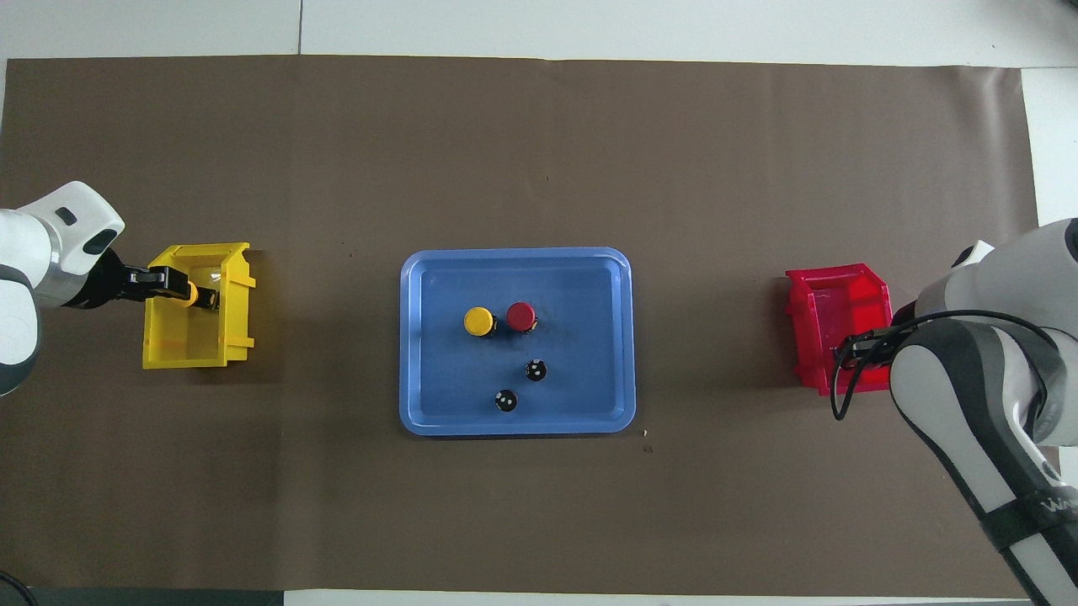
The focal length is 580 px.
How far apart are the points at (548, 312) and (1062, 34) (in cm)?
91.6
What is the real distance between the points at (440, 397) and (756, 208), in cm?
55.4
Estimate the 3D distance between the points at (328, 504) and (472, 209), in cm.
47.5
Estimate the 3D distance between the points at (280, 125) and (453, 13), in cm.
32.2
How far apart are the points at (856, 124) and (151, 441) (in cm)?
115.2
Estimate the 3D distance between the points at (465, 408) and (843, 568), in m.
0.581
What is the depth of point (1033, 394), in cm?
40.7
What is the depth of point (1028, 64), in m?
0.897
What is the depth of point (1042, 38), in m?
0.906
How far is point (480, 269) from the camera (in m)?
0.857
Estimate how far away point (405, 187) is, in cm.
88.0
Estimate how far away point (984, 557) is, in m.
0.815
